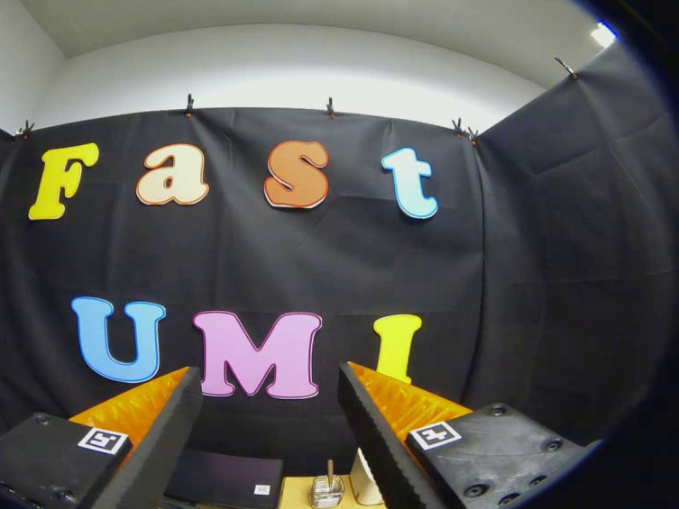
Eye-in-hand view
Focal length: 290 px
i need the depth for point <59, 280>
56.7 centimeters.
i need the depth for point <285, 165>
78.3 centimeters.
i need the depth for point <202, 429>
63.7 centimeters.
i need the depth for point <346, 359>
76.2 centimeters.
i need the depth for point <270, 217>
76.3 centimeters.
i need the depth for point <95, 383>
56.7 centimeters.
